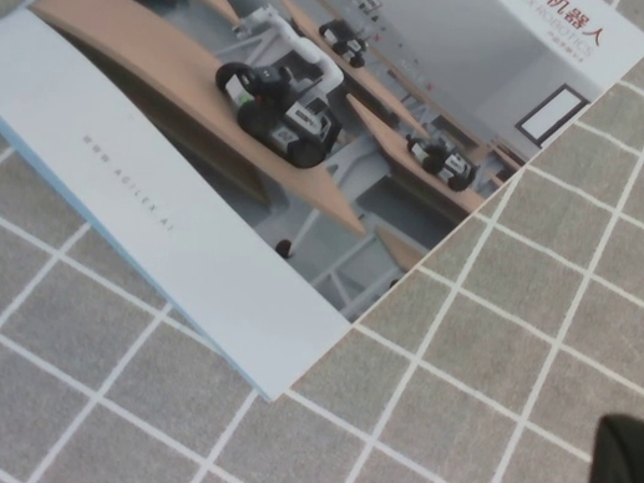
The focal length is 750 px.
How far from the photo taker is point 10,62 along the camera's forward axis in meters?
0.331

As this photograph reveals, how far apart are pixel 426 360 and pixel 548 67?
0.568 feet

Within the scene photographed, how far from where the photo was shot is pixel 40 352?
0.278 metres

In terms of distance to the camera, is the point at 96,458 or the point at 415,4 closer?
the point at 96,458

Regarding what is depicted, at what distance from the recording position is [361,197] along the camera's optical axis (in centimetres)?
32.7

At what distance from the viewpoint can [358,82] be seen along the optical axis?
353 mm

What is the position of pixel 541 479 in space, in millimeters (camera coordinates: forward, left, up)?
(280, -82, -90)

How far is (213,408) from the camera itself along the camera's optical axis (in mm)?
276

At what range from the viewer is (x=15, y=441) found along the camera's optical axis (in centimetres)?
26.2

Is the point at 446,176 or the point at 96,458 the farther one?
the point at 446,176

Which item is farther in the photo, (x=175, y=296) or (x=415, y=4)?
(x=415, y=4)

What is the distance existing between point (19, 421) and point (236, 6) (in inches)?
8.12

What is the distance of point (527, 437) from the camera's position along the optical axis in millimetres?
287

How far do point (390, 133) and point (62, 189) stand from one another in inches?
5.61

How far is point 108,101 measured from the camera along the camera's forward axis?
1.076ft

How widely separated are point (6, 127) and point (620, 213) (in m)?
0.270

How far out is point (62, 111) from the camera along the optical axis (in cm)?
32.3

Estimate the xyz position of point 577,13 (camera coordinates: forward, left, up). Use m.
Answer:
(0.399, -0.134, 0.120)

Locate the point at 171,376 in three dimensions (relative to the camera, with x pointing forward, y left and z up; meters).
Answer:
(0.280, 0.056, -0.050)

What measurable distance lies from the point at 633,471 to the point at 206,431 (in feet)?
0.653

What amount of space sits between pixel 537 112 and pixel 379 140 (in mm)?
83
